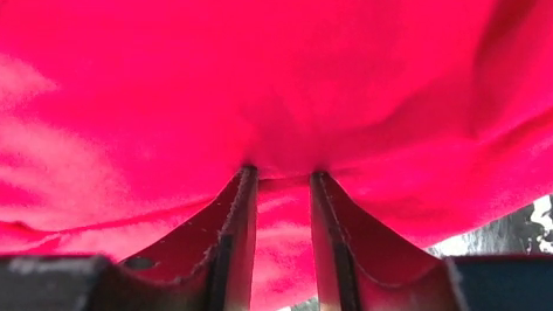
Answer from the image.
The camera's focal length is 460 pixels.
**Question:** Along the approach direction, how far is the red cloth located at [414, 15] past the fingertips? Use centimetres.
**Answer:** 1.6

**Question:** From the wrist camera, does the red cloth show up left or right of the gripper?
**Answer:** right

